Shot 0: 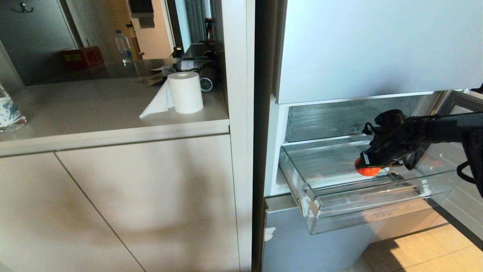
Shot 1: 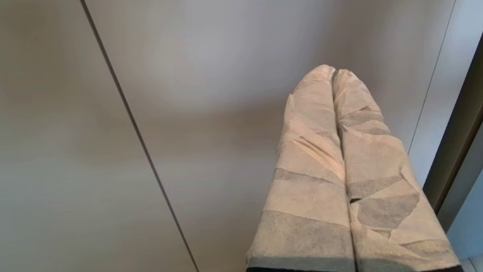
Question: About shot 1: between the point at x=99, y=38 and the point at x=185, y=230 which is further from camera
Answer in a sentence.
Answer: That would be the point at x=185, y=230.

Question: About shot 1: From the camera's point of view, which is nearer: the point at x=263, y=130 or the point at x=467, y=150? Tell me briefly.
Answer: The point at x=263, y=130, by the look of it.

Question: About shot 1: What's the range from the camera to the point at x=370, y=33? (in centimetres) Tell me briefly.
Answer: 54.3cm or so.

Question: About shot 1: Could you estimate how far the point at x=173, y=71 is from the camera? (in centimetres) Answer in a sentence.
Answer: I'd estimate 53.3cm.

